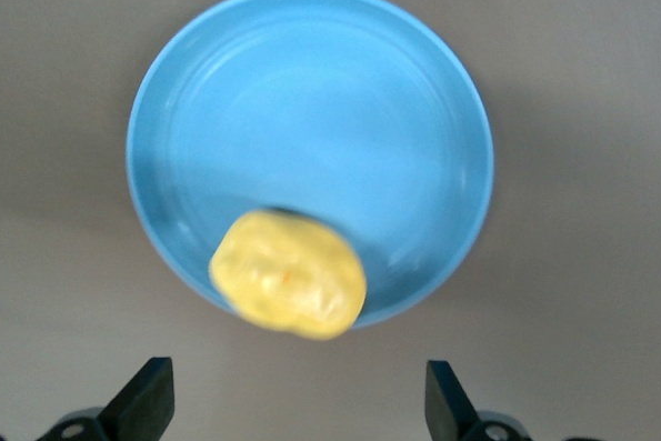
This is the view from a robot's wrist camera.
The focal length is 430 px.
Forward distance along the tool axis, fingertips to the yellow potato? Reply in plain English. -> About 76 millimetres along the axis.
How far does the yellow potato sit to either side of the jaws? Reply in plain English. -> From here, 12 millimetres left.
